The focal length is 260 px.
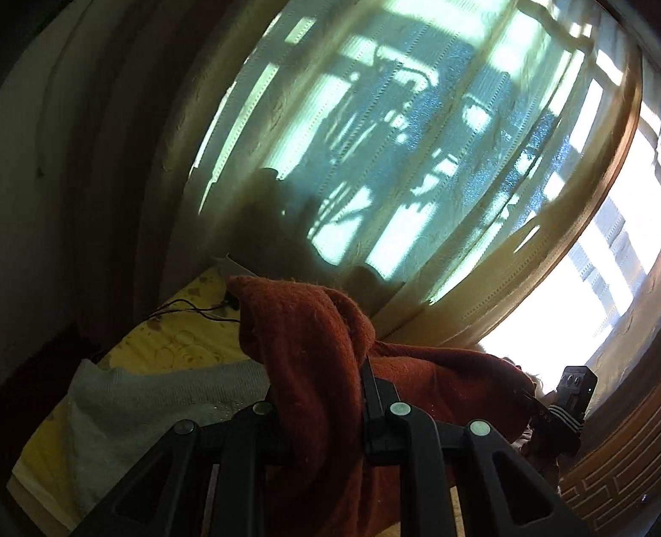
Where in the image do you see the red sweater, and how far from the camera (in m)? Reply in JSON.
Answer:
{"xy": [303, 351], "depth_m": 0.085}

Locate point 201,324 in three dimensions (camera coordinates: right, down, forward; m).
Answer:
(-0.235, 0.098, 0.425)

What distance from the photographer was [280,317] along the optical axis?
88 mm

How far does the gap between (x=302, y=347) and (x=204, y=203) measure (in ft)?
1.677

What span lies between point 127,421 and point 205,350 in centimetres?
19.7

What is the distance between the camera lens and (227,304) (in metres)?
0.499

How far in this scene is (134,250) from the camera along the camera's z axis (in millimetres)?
594

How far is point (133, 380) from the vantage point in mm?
250

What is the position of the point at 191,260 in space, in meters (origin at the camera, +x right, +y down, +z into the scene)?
(-0.327, -0.024, 0.557)

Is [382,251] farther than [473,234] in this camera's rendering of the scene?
Yes

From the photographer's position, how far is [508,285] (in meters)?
0.466

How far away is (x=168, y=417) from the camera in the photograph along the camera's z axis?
24.1 cm

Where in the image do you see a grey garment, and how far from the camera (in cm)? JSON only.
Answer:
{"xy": [159, 403], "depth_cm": 24.8}

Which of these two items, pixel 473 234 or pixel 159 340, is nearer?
pixel 159 340

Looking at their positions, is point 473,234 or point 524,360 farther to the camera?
point 524,360

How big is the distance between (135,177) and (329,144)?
0.497 m

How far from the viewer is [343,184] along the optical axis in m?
0.505

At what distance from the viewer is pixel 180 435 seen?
0.191 ft

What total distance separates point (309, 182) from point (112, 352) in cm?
49.2
